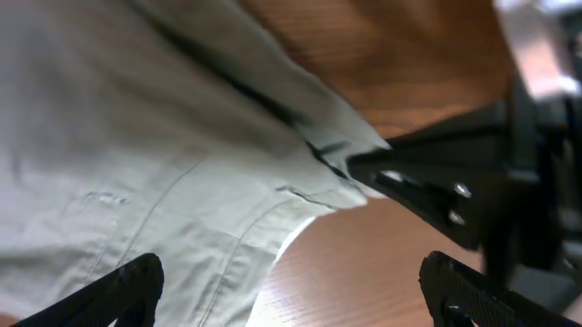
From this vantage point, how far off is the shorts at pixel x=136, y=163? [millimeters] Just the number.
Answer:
217
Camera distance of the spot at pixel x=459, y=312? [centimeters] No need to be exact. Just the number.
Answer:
8
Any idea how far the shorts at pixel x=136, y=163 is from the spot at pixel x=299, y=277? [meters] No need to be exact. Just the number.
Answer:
0.16
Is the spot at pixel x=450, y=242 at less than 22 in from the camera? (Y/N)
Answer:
Y
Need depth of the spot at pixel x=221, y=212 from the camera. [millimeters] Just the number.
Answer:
233
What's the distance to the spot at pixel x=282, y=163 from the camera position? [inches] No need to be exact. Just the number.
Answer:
9
